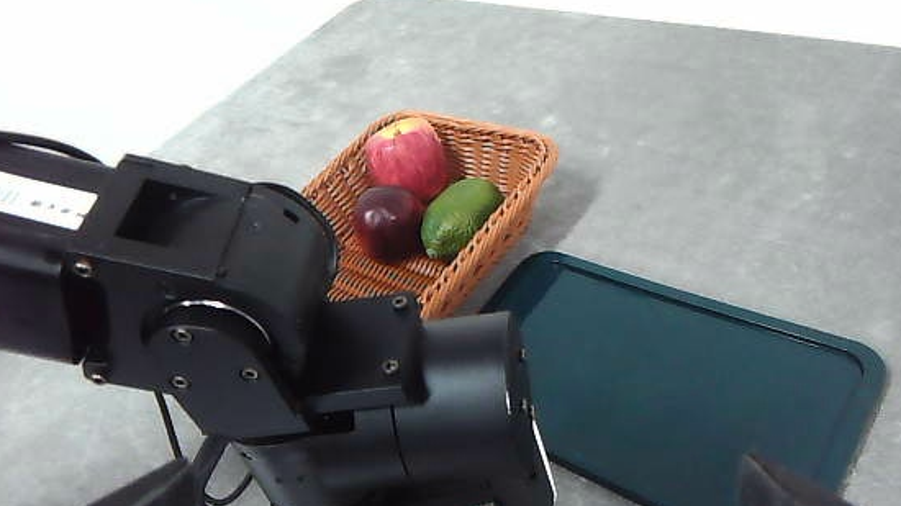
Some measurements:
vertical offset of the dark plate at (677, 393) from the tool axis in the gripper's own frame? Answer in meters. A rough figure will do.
down 0.16
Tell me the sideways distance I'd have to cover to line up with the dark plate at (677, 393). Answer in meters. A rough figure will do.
right 0.14
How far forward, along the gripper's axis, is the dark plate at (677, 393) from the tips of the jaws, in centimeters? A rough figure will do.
33
